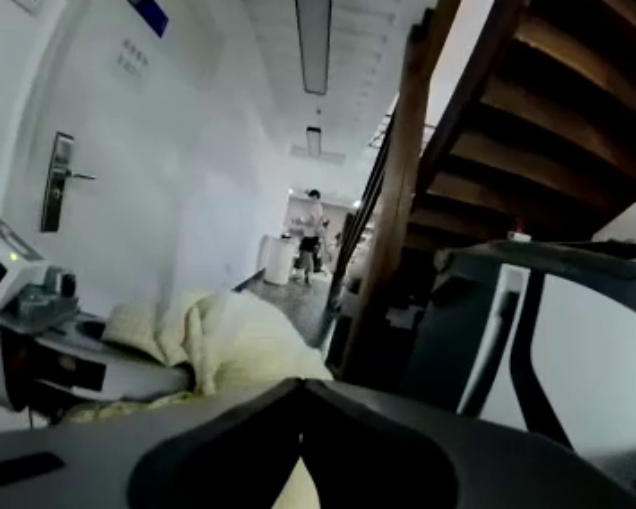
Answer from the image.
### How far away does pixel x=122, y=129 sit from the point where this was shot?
36.2 inches

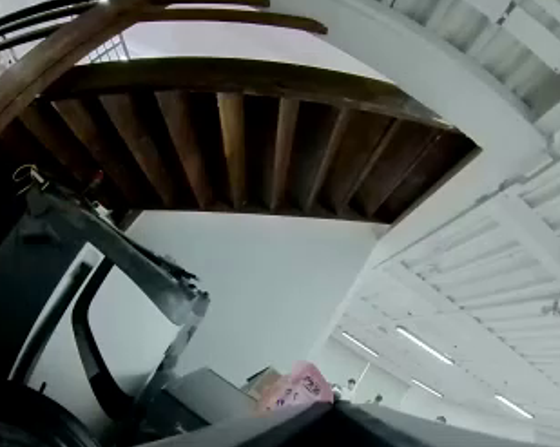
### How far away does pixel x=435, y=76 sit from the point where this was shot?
41.8 inches

